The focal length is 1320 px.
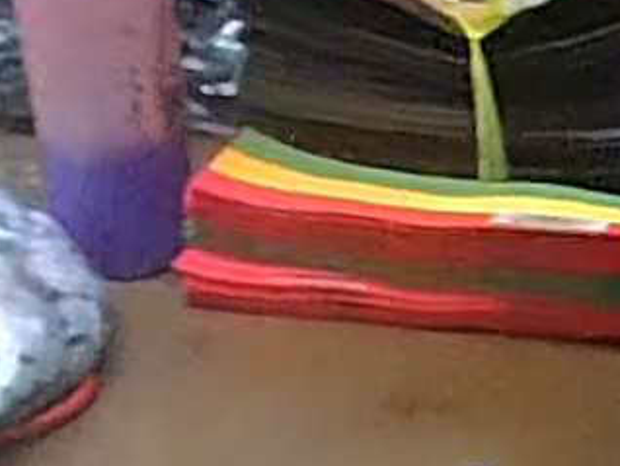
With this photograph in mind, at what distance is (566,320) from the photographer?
716 millimetres

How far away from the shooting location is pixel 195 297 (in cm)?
78.0

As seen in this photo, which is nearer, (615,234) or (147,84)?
(615,234)

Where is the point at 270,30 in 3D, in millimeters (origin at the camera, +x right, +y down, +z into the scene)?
(-25, -129, 849)

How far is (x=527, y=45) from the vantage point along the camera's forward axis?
78.3 centimetres

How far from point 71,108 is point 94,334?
0.532 feet

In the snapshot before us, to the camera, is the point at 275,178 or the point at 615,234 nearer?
the point at 615,234

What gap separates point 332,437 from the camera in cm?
69.3

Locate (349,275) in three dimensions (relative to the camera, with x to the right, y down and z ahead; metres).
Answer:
(0.023, 0.025, 0.757)

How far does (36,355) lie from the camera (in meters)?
0.658

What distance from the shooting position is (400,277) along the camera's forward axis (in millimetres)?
750

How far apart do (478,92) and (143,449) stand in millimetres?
304

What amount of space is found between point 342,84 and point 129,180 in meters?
0.154

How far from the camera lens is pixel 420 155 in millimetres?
844

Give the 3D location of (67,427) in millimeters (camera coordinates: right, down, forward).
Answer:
(-126, 101, 681)

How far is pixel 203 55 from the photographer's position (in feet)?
3.305

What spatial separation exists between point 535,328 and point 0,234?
0.986 feet

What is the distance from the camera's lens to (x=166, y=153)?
0.826m

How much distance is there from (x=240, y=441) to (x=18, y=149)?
1.830 feet

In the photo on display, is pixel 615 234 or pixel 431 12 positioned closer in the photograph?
pixel 615 234

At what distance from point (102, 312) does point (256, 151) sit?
0.156 m
